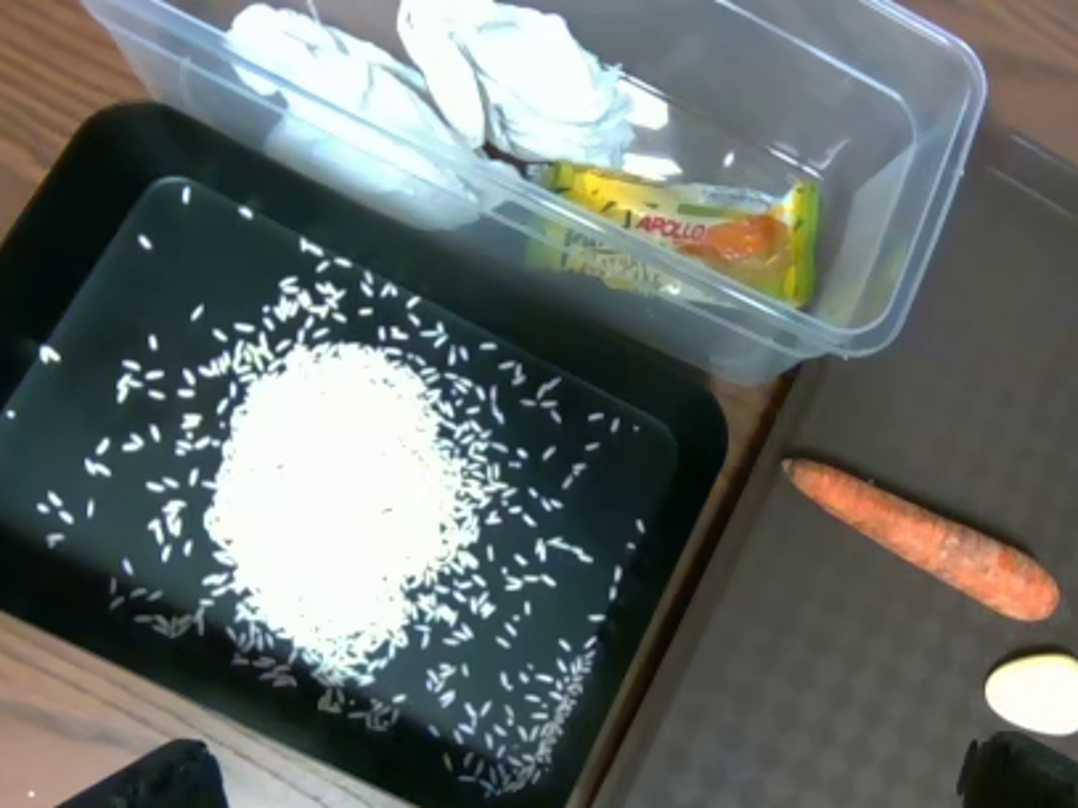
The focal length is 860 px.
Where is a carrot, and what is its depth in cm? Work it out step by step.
Location: (944, 547)
Endpoints: (785, 470), (1055, 605)
Size in the image = sqrt((1055 - 785)**2 + (605 - 470)**2) = 302 px
True size ~ 13.8 cm
Distance from the camera = focal length * true size / size in the image = 860 * 13.8 / 302 = 39.3 cm
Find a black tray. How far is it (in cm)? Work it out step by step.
Location: (168, 221)
Endpoints: (181, 693), (401, 226)
Size in the image = sqrt((401 - 181)**2 + (693 - 226)**2) = 516 px
True size ~ 20.2 cm
Distance from the camera = focal length * true size / size in the image = 860 * 20.2 / 516 = 33.7 cm
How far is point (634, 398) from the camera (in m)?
0.369
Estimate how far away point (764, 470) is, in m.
0.377
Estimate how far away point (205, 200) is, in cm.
35.5
